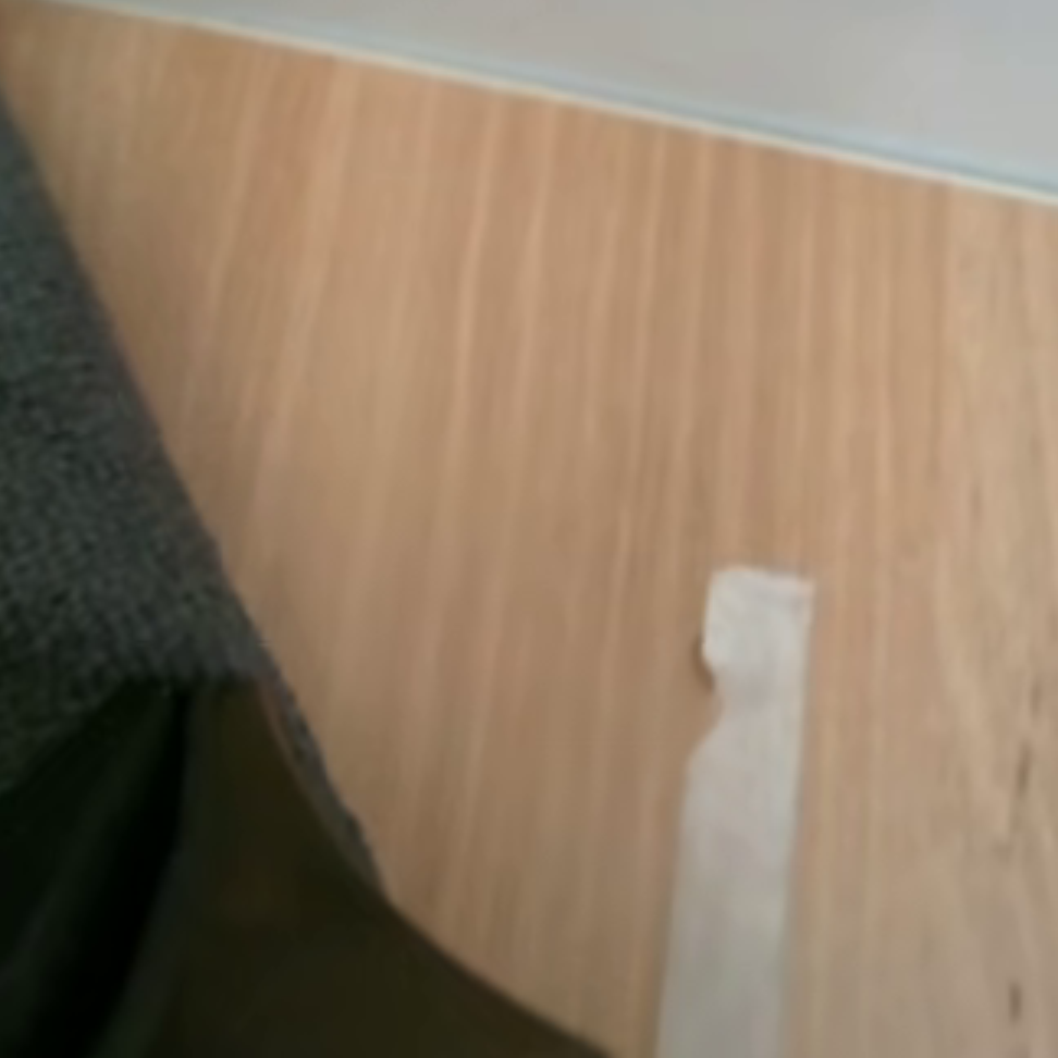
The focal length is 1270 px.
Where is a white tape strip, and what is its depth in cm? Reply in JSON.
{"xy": [723, 984], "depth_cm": 11.9}
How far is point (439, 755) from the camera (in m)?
0.13
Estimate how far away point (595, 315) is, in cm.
14.5
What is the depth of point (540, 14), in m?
0.15
